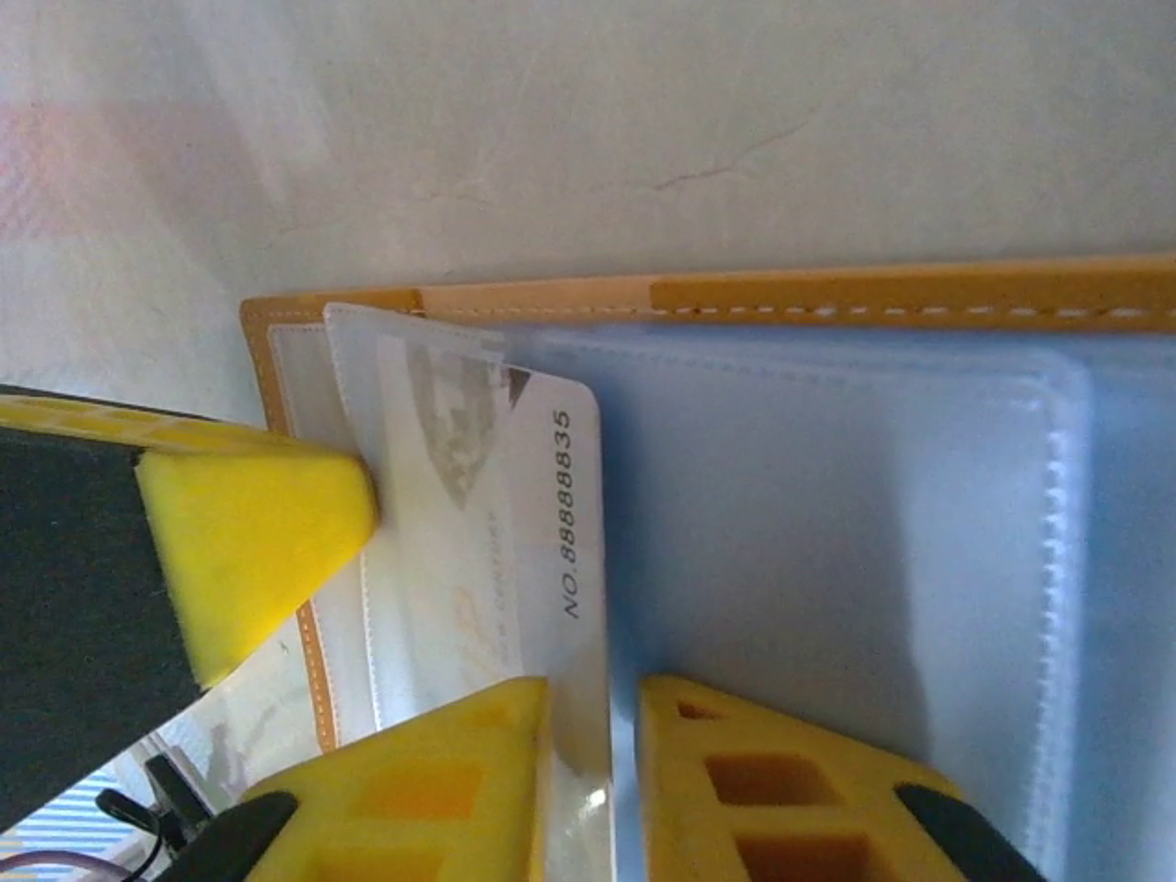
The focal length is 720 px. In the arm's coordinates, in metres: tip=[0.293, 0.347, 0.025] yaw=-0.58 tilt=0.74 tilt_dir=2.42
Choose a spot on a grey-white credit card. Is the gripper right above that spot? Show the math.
Grey-white credit card: pixel (531, 531)
Spot straight below the gripper: (591, 715)
Gap right in the picture ≈ -0.010 m
Gap up in the picture ≈ 0.024 m
Picture right, in the arm's axes = (cos(yaw), sin(yaw)) = (cos(-0.58), sin(-0.58)) = (0.836, -0.548)
Picture up, in the arm's axes = (-sin(yaw), cos(yaw)) = (0.548, 0.836)
Move = gap right * picture right + gap up * picture up = -0.010 * (0.836, -0.548) + 0.024 * (0.548, 0.836) = (0.005, 0.026) m
Goal = tip + move = (0.293, 0.347) + (0.005, 0.026) = (0.298, 0.373) m
Length of the move = sqrt(0.005^2 + 0.026^2) = 0.026 m
Lined up (within 0.02 m)? 0.026 >= 0.02, so no
